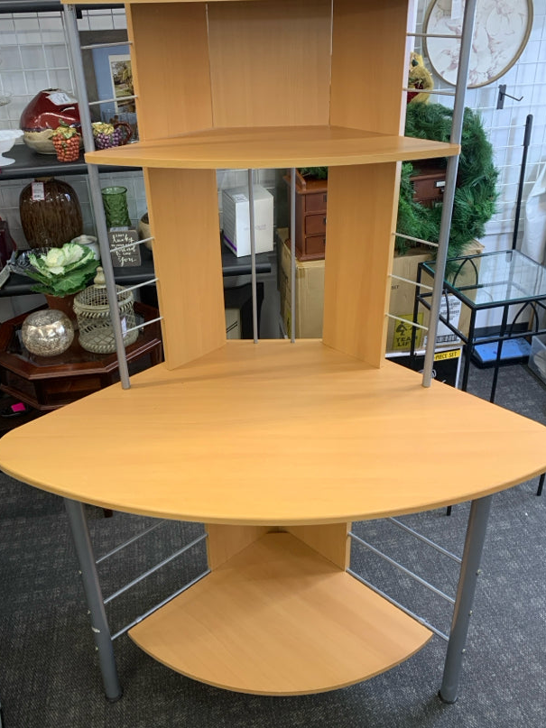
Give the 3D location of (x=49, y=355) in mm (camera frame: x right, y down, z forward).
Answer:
(-760, -28, 2240)

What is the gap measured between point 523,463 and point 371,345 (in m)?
0.49

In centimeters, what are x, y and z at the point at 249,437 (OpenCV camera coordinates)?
(-5, 15, 139)

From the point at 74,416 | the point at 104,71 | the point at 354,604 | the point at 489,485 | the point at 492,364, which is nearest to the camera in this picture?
the point at 489,485

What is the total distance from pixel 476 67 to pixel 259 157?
74.6 inches

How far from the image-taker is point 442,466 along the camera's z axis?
1.29m

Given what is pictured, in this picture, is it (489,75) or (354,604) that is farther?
(489,75)

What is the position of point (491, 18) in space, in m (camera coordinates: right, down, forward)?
(0.85, -1.35, 2.59)

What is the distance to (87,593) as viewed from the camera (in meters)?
1.57

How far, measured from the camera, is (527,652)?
1.84 metres

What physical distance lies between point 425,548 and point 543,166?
6.05 ft

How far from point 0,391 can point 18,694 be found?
137 centimetres

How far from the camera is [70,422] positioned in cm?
147

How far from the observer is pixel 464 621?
159 cm

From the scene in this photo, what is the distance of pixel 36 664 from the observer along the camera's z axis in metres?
1.82

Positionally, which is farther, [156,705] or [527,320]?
[527,320]

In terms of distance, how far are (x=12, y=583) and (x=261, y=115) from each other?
1.58 meters

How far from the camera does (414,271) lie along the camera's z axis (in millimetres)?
2690

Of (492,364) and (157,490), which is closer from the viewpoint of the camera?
(157,490)

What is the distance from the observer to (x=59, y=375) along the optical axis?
2166mm

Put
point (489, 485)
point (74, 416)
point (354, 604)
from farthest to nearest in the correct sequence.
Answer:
point (354, 604), point (74, 416), point (489, 485)

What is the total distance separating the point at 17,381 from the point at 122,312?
0.46 metres

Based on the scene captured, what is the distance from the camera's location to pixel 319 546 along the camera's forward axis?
1.91 m
